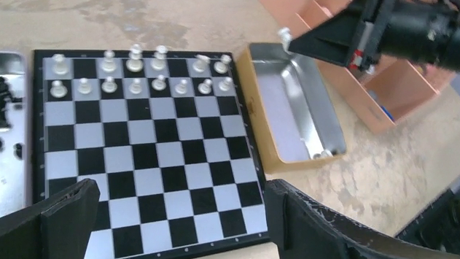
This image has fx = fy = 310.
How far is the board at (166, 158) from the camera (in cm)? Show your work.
Actual size ≈ 27.6 cm
Edges: (33, 166), (257, 153)
Size in the image = √((257 − 33)² + (166 − 153)²) = 224 px
Distance from the camera = focal length × actual size ÷ size in the image = 310 × 27.6 ÷ 224 = 38.2 cm
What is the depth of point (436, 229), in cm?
47.0
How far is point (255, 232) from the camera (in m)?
0.39
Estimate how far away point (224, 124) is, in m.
0.43
